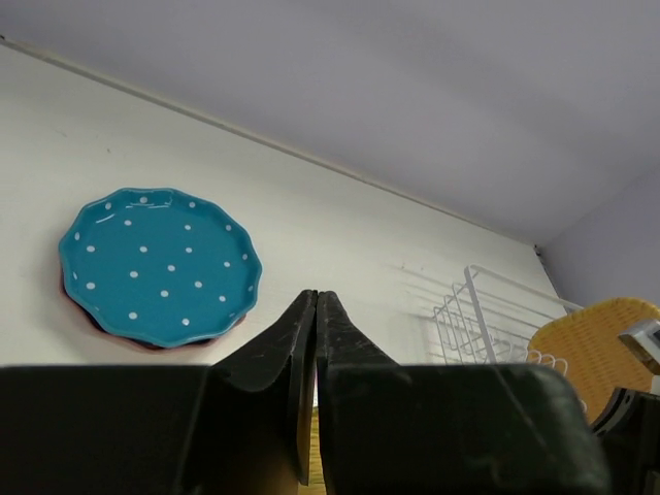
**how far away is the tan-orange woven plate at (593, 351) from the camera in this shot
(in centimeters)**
The camera is 55.5 cm from the tan-orange woven plate at (593, 351).

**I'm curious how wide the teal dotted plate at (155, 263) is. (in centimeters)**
Maybe 19.0 cm.

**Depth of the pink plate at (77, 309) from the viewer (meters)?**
About 0.372 m from the camera.

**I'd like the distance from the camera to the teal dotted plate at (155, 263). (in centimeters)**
Looks like 41.4 cm.

